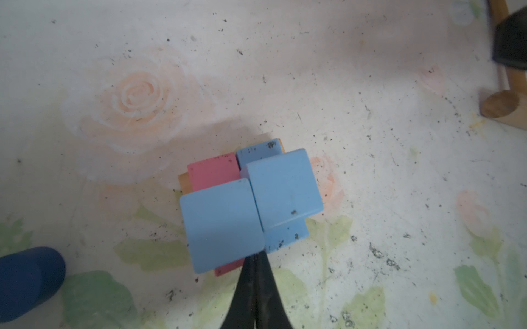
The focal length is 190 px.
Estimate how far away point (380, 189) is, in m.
0.161
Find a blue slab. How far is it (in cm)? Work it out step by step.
Pixel: (224, 231)
Edges: (186, 235), (258, 215)
Apparent span = √((258 - 186)² + (235 - 215)²) = 75 px
True span ≈ 2.9 cm
Depth = focal length · true span / apparent span = 190 · 2.9 / 75 = 7.3 cm
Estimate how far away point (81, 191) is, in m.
0.120
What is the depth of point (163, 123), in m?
0.137
